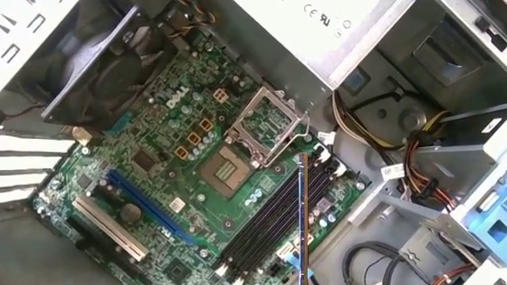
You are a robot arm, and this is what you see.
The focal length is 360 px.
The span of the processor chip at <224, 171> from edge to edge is 0.041 m.
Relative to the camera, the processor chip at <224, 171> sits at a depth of 0.362 m.
